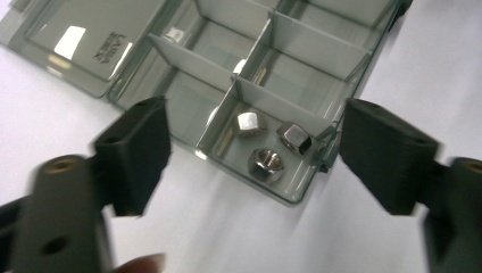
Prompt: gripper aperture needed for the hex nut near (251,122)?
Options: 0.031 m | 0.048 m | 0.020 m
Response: 0.020 m

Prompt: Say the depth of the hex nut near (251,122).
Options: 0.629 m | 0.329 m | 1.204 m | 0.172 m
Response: 0.172 m

